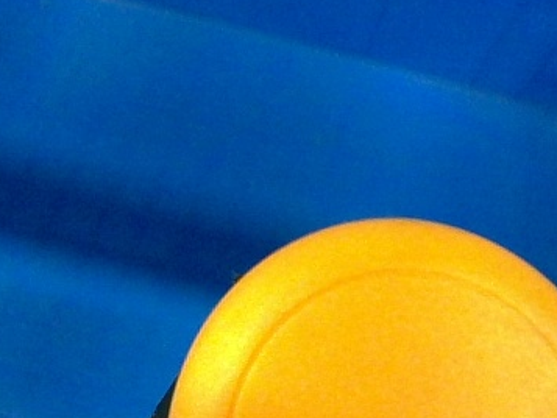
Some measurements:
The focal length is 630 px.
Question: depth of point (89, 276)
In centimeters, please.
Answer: 30.7 centimeters

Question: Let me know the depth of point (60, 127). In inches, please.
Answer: 13.4 inches

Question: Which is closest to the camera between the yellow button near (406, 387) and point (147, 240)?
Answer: the yellow button near (406, 387)

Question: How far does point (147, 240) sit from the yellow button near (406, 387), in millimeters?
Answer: 266 millimeters

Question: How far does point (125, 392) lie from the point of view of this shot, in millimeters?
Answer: 284 millimeters

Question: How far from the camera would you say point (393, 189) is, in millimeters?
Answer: 338 millimeters

